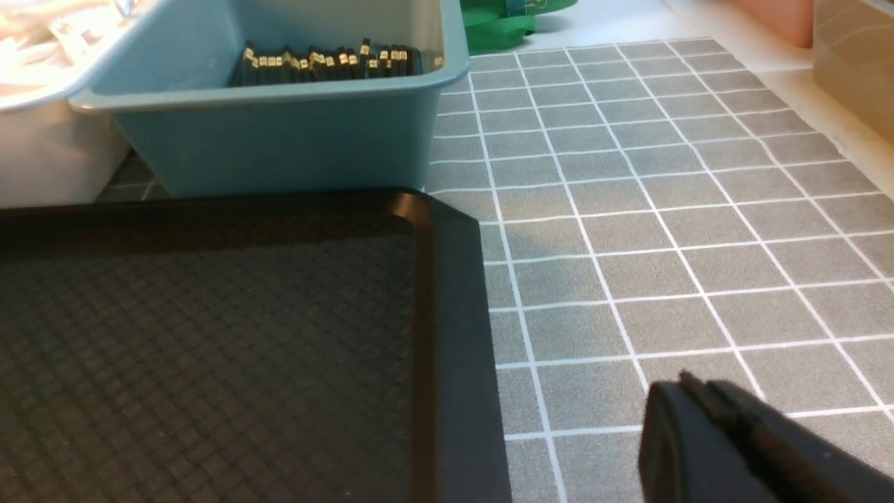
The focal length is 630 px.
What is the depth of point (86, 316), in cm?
34.8
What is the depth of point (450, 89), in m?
0.559
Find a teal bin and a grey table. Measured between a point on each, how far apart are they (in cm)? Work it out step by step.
Teal bin: pixel (279, 139), depth ≈ 37.9 cm
Grey table: pixel (663, 210), depth ≈ 40.8 cm
Offset across the image ≈ 24.2 cm
Depth offset = 40.8 - 37.9 = 2.9 cm
Straight-line distance = sqrt(offset across the image^2 + depth offset^2) = sqrt(24.2^2 + 2.9^2) = 24.4 cm
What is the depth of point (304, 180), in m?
0.411
